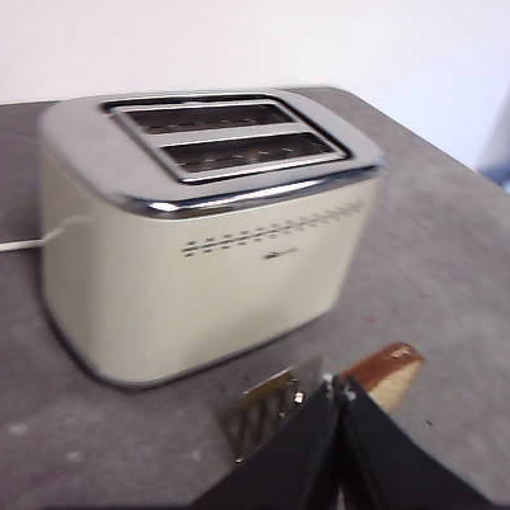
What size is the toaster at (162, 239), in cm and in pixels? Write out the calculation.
Physical size ≈ 24.7 cm
Edges: (44, 243), (360, 233)
Size in the image = √((360 − 44)² + (243 − 233)²) = 316 px
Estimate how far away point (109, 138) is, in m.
0.383
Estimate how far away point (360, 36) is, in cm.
115.9
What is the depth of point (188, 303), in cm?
40.3
